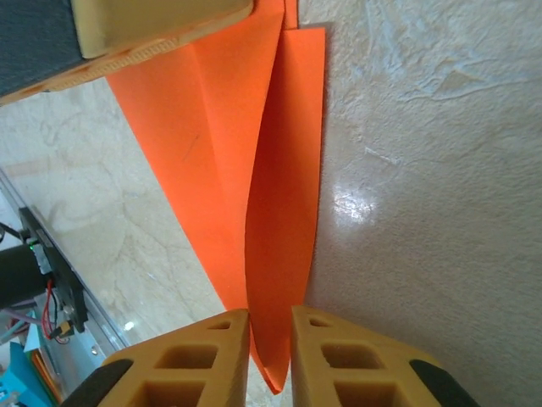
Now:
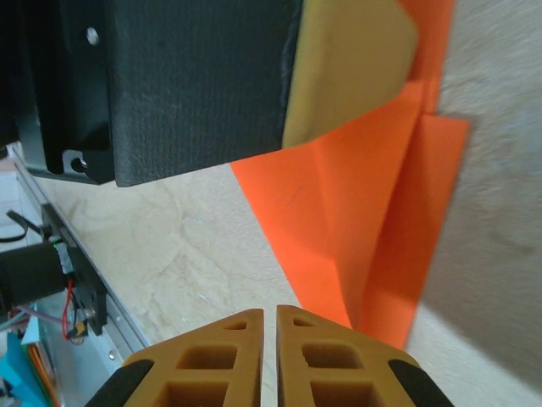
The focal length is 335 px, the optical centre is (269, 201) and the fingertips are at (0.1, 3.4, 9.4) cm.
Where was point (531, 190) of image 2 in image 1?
[389, 91]
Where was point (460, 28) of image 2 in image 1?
out of view
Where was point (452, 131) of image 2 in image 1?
[313, 42]
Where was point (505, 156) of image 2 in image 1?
[361, 58]
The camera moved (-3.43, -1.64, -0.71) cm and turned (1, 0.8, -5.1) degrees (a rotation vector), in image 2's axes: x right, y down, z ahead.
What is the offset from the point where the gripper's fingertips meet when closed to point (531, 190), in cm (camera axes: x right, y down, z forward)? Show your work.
Same point in image 1: (389, 91)
Lens distortion: small
With the camera's turn undone = (389, 91) rotated by (-1, -0.8, 5.1) degrees = (392, 109)
Shift in x = 392 − 531 = -139 px
Pixels from centre = 392 − 269 = 123 px
Depth = (focal length × move right − pixels from centre × move ahead) / shift = (335 × (-3.43) − 123 × (-0.71)) / (-139) = (-1149.05 − (-87.33)) / (-139) = -1061.72 / (-139) = 7.6 cm
Right of the camera = (x − centre x) × depth / focal length = (531 − 269) × 7.6 / 335 = 5.9 cm
Down from the camera = (y − centre y) × depth / focal length = (190 − 201) × 7.6 / 335 = -0.2 cm
From the fingertips = (right, down, depth) − fingertips = (5.9, -0.2, 7.6) − (0.1, 3.4, 9.4) = (5.8, -3.6, -1.8) cm
If I closed now, would that point be between the fingertips? no
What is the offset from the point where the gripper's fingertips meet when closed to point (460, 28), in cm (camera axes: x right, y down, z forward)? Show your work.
Same point in image 1: out of view, so can't triangulate
Depth by eye ≈ 7.9 cm
Right of the camera = (x − centre x) × depth / focal length = (460 − 269) × 7.9 / 335 = 4.5 cm
Down from the camera = (y − centre y) × depth / focal length = (28 − 201) × 7.9 / 335 = -4.1 cm
From the fingertips = (right, down, depth) − fingertips = (4.5, -4.1, 7.9) − (0.1, 3.4, 9.4) = (4.4, -7.5, -1.5) cm
If I closed now, would that point be between the fingertips? no
